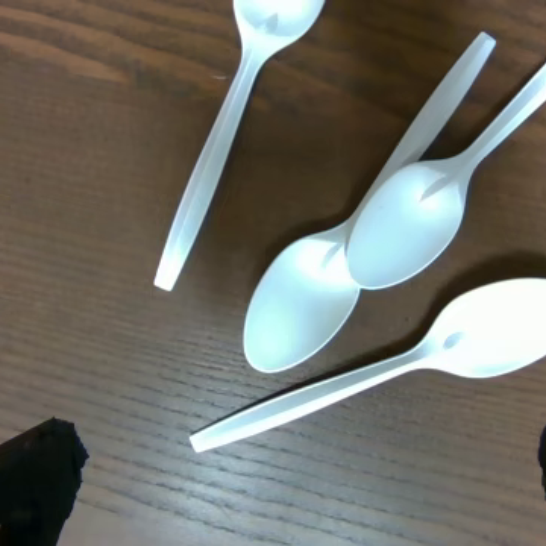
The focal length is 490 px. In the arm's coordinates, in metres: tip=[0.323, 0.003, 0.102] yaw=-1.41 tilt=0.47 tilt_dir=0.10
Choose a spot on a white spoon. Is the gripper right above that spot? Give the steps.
White spoon: at (505, 323)
Going straight down, the gripper lands at: (295, 363)
Error right in the image ≈ 0.084 m
Error up in the image ≈ 0.016 m
Image right, in the arm's axes = (cos(yaw), sin(yaw)) = (cos(-1.41), sin(-1.41)) = (0.160, -0.987)
Image up, in the arm's axes = (-sin(yaw), cos(yaw)) = (0.987, 0.160)
Move = error right · image right + error up · image up = 0.084 · (0.160, -0.987) + 0.016 · (0.987, 0.160) = (0.029, -0.080) m
Target = tip + move = (0.323, 0.003) + (0.029, -0.080) = (0.352, -0.077) m
Length of the move = √(0.029² + (-0.080)²) = 0.085 m
Lined up (within 0.02 m)? 0.085 ≥ 0.02, so no
